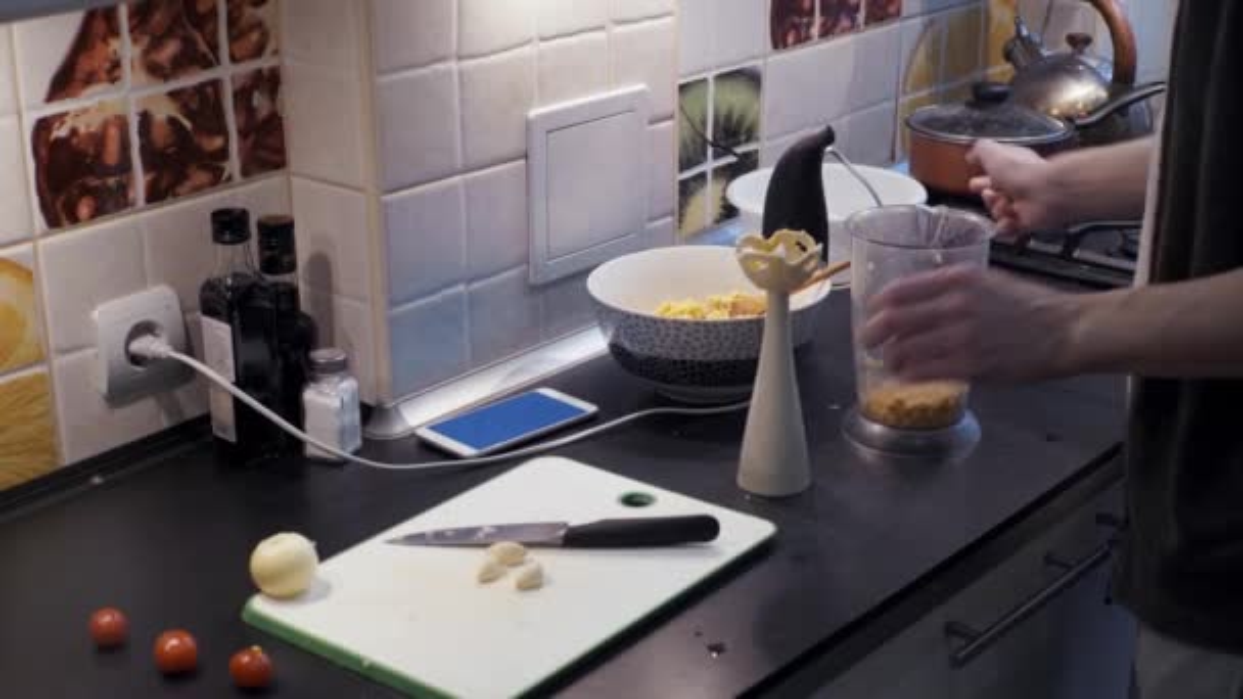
Planning a pinch grasp: is the glass blender jar narrower than the 0.24 meters finger gap? Write 1 for yes and 0 for no.
1
0.02 meters wide hole, the dark glass bottle at pixel (236, 342) pass or not
Write 1 for yes and 0 for no.
0
What's the distance to the kitchen knife from the camera position?
approx. 1.88 meters
I need the length of the pot lid.
approx. 0.16 meters
